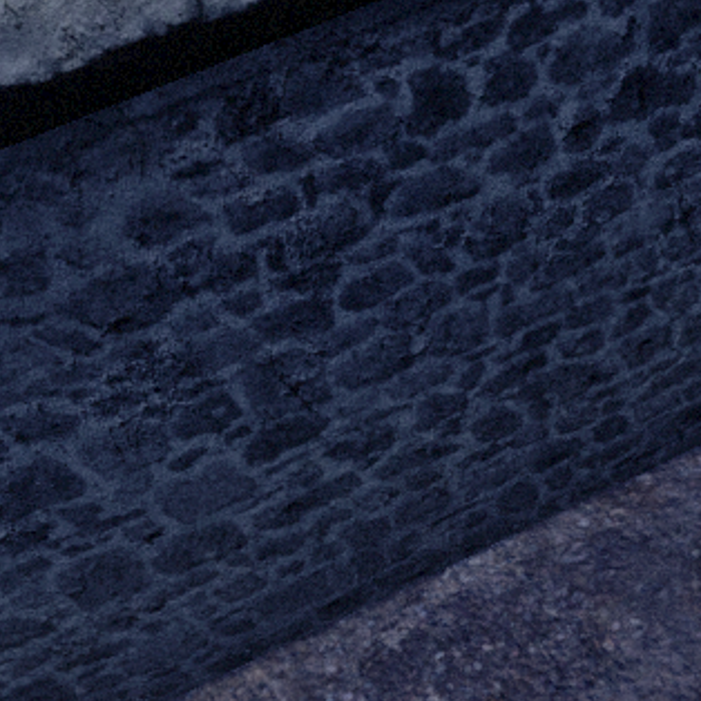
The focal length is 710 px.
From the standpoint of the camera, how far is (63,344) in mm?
2906

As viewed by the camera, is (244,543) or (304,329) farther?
(244,543)

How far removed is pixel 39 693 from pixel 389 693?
5.70 feet

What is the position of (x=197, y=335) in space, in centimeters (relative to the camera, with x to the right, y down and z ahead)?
(-56, -4, 298)

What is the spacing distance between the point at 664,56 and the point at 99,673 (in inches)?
152

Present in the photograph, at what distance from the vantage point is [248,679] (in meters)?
3.87

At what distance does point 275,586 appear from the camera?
3.72 m

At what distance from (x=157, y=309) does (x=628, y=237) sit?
1.98 meters

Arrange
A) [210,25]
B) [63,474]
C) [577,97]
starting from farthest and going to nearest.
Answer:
[63,474] > [577,97] > [210,25]

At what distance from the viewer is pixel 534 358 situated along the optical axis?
10.9 feet

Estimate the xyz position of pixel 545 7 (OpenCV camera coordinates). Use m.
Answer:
(0.71, -1.20, 2.61)

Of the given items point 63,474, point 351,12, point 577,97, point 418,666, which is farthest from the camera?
point 418,666

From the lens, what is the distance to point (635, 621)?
317 centimetres

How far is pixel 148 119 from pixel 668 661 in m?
3.02

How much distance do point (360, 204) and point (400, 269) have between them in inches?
12.3

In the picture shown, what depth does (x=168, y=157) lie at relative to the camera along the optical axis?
2.65 metres

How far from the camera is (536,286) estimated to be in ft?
10.3

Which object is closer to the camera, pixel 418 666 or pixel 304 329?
pixel 304 329

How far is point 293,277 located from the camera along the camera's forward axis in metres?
2.93

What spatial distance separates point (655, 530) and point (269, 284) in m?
2.34

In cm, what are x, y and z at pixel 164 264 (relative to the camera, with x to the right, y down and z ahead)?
(-64, -29, 282)

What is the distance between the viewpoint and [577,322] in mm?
3275

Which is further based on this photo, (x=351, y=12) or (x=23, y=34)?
(x=351, y=12)
